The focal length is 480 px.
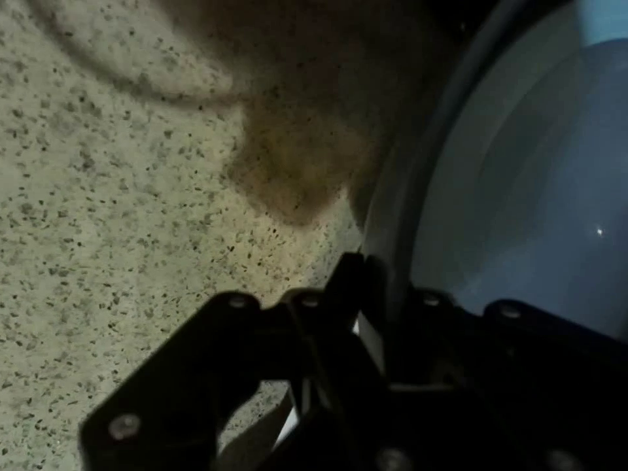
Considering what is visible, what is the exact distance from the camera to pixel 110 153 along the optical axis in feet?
0.813

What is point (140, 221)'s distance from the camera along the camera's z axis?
0.861 feet

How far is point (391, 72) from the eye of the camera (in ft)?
1.193

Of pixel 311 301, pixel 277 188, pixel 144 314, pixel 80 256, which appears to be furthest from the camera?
pixel 277 188

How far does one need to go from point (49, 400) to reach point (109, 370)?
33 millimetres

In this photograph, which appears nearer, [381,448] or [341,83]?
[381,448]

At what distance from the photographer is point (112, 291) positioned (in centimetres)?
25.9

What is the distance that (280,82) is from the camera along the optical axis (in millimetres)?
306

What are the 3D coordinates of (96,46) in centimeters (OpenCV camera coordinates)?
(-11.0, -9.6, 23.6)

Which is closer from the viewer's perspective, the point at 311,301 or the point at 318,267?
the point at 311,301

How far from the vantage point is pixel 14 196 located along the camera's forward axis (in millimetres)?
223

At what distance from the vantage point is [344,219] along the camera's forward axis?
35.6 cm

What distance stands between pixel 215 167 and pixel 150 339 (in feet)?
0.360

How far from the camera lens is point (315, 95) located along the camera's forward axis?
32.4 cm

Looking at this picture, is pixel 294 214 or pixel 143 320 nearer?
pixel 143 320

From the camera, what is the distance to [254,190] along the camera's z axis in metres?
0.306

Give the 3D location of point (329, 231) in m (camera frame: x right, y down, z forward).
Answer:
(0.011, -0.003, 0.349)

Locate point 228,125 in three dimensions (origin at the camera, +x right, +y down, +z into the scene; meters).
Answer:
(-0.052, -0.067, 0.288)

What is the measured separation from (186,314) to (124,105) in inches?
4.99

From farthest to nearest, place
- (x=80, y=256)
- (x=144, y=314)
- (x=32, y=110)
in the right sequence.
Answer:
1. (x=144, y=314)
2. (x=80, y=256)
3. (x=32, y=110)

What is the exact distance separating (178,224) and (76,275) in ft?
0.206

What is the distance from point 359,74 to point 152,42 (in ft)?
0.494

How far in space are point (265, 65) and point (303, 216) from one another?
10.2 cm
